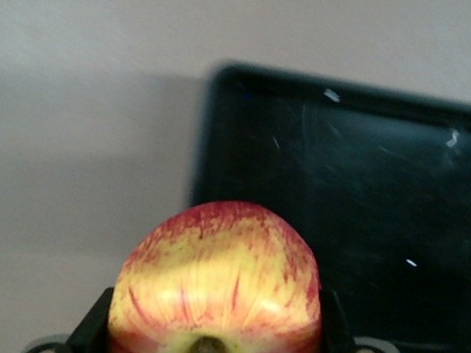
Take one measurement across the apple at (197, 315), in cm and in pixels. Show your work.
Physical size ~ 6.1 cm
Opposite edges: (109, 315), (319, 315)
Size in pixels = 319 - 109 = 210 px
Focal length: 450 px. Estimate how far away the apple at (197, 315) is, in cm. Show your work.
Distance from the camera = focal length * physical size / size in pixels = 450 * 6.1 / 210 = 13.1 cm
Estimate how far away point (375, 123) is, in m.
0.31
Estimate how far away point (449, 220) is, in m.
0.33
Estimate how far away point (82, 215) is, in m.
0.33
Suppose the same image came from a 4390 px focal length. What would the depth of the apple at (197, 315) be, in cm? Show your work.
Distance from the camera = focal length * physical size / size in pixels = 4390 * 6.1 / 210 = 127.5 cm
